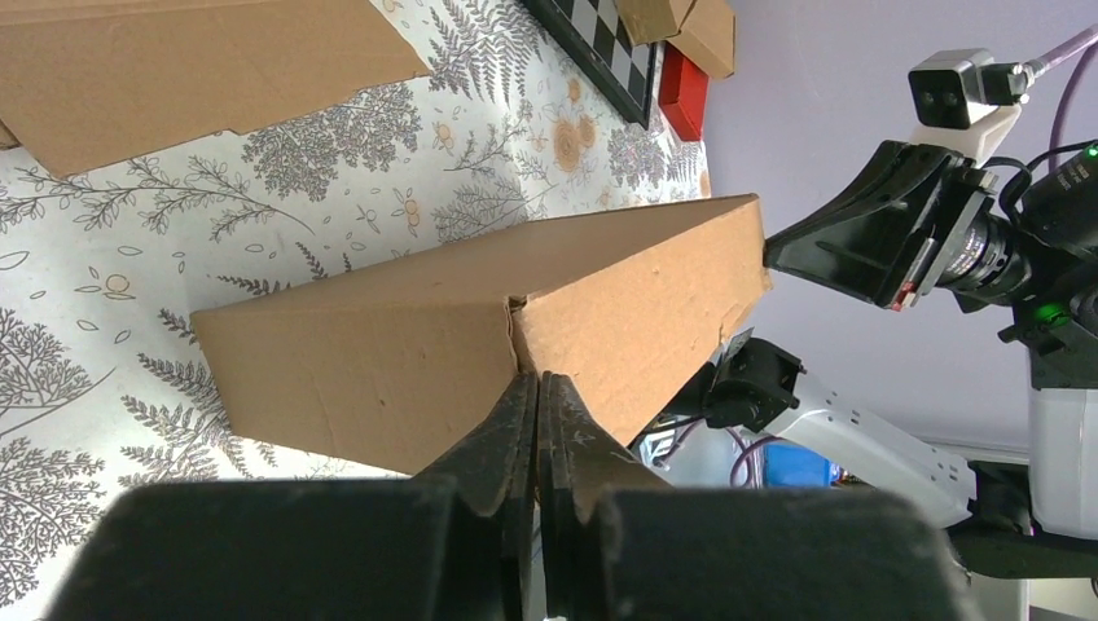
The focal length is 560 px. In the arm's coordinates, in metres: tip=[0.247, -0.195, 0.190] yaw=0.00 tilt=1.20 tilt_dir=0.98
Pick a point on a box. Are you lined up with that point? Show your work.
Box: pixel (131, 76)
Going straight down, the gripper lands at: (432, 377)
Gap right in the image ≈ -0.046 m
Gap up in the image ≈ 0.105 m
Image right, in the arm's axes = (cos(yaw), sin(yaw)) = (cos(0.00), sin(0.00)) = (1.000, 0.000)
Image up, in the arm's axes = (-sin(yaw), cos(yaw)) = (0.000, 1.000)
Move = gap right × image right + gap up × image up = -0.046 × (1.000, 0.000) + 0.105 × (0.000, 1.000) = (-0.046, 0.105) m
Goal = tip + move = (0.247, -0.195) + (-0.046, 0.105) = (0.201, -0.090) m
Length of the move = √((-0.046)² + 0.105²) = 0.115 m
Lined up (within 0.02 m)? 0.115 ≥ 0.02, so no
